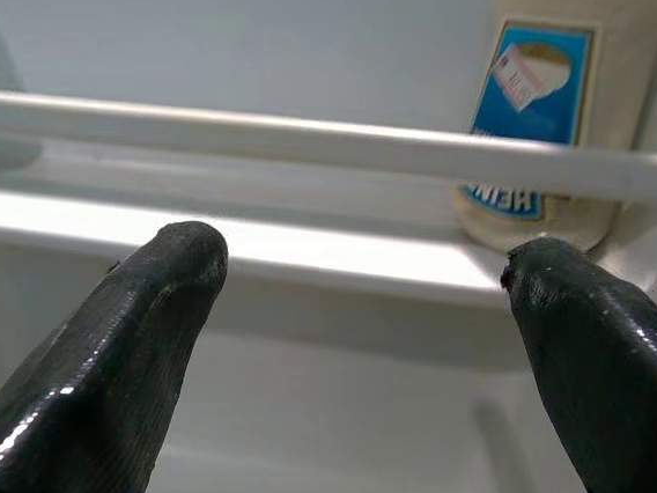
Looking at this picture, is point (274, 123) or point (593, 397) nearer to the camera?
point (593, 397)

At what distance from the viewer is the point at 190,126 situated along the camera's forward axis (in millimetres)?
147

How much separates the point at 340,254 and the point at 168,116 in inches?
3.05

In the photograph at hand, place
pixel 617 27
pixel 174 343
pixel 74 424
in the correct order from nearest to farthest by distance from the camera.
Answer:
pixel 74 424 → pixel 174 343 → pixel 617 27

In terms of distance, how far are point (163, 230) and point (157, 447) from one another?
0.04 meters

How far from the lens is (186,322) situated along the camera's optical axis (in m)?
0.08

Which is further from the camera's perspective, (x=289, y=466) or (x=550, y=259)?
(x=289, y=466)

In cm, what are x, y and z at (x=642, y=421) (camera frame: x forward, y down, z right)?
(6.2, 2.3, 4.1)

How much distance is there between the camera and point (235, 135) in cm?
14.7

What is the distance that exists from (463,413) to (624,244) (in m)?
0.12

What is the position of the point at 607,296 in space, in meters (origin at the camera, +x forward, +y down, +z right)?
(0.071, 0.008, 0.042)

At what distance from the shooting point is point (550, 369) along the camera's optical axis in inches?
3.30

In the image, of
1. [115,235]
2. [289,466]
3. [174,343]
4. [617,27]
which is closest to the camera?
[174,343]

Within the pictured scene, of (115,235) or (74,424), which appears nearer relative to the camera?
(74,424)

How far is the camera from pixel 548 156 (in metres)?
0.13

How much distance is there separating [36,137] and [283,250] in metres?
0.10

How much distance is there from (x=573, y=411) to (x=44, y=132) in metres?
0.17

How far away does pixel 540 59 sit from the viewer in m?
0.14

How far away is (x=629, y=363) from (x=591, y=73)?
0.11 metres

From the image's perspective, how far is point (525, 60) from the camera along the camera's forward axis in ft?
0.47

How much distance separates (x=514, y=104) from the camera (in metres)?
0.15

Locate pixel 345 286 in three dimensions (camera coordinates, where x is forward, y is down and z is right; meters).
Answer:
(0.171, 0.015, 0.006)

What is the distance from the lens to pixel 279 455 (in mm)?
274
